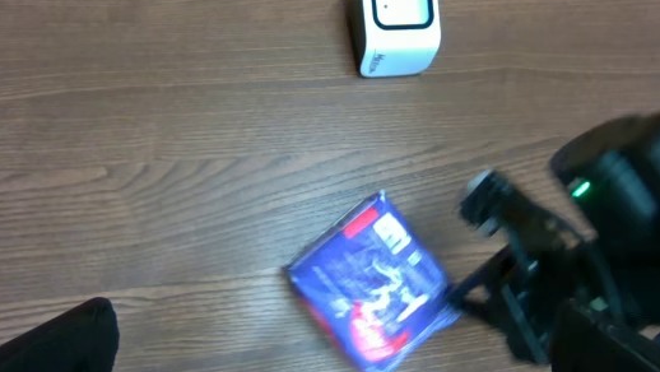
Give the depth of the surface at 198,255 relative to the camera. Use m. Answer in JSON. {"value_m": 0.407}
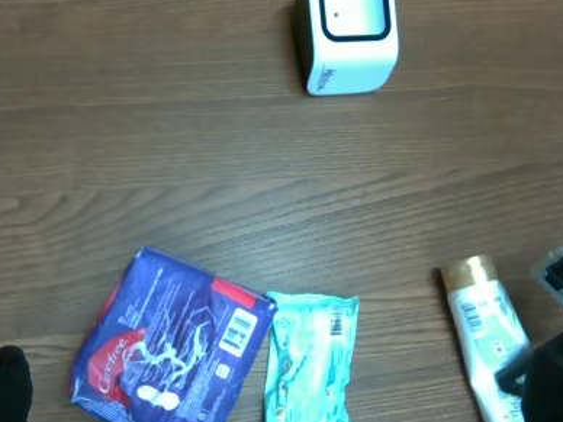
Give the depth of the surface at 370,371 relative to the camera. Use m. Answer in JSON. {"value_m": 0.428}
